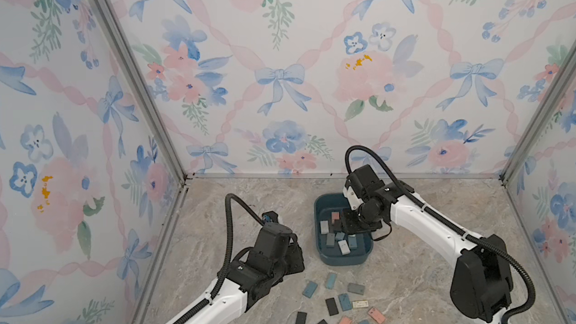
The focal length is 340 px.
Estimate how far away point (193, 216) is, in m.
1.113
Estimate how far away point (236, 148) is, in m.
1.177
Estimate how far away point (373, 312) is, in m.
0.903
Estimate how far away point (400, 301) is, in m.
0.932
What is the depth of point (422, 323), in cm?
89.4
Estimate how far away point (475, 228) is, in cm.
108.7
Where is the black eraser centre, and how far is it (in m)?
(331, 304), 0.922 m
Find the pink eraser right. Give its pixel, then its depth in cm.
(372, 311), 90.4 cm
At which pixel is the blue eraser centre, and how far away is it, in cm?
(345, 303), 92.2 cm
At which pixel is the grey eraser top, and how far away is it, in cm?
(355, 288), 95.5 cm
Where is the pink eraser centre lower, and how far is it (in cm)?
(344, 323), 88.7 cm
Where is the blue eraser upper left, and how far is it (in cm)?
(308, 290), 94.9 cm
